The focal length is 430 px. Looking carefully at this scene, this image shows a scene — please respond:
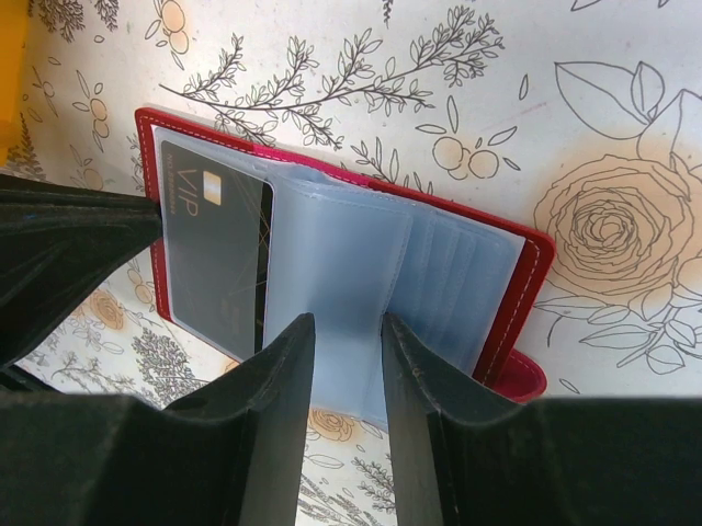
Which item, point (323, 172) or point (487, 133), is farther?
point (323, 172)

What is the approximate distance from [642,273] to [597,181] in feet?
0.092

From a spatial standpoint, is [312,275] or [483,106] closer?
[483,106]

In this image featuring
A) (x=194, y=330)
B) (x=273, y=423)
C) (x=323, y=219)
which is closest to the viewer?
(x=273, y=423)

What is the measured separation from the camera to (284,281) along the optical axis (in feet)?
0.504

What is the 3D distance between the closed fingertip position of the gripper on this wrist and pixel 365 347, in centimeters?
1.2

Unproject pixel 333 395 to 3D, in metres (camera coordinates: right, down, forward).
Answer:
(-0.007, 0.050, 0.169)

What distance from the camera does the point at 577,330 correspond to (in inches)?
5.05

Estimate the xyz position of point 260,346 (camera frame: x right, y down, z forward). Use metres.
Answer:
(-0.038, 0.033, 0.177)

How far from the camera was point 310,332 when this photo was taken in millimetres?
131

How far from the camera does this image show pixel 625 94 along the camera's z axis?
9.9 centimetres

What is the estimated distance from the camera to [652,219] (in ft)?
0.353

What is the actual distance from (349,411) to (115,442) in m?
0.147

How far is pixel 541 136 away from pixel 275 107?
0.083 meters

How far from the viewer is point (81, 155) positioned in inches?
7.80

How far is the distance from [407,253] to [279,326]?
63 millimetres

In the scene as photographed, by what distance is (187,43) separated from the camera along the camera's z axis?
0.482 feet

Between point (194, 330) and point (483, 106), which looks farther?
point (194, 330)

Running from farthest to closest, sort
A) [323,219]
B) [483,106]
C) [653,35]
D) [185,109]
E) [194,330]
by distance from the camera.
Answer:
1. [194,330]
2. [185,109]
3. [323,219]
4. [483,106]
5. [653,35]

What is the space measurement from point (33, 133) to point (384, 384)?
8.11 inches

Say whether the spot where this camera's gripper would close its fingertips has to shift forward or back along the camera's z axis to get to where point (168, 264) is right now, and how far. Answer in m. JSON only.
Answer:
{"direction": "forward", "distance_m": 0.043}

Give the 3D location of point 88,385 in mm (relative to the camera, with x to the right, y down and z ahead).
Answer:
(-188, 84, 305)

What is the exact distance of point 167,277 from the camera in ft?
0.652

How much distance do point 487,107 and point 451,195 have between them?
0.026m

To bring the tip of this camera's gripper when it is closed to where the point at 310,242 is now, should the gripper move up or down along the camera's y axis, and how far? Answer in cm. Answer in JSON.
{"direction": "up", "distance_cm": 2.8}

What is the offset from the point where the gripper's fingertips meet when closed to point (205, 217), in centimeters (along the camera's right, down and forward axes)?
(-5.4, -3.9, 1.5)

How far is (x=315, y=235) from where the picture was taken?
138mm
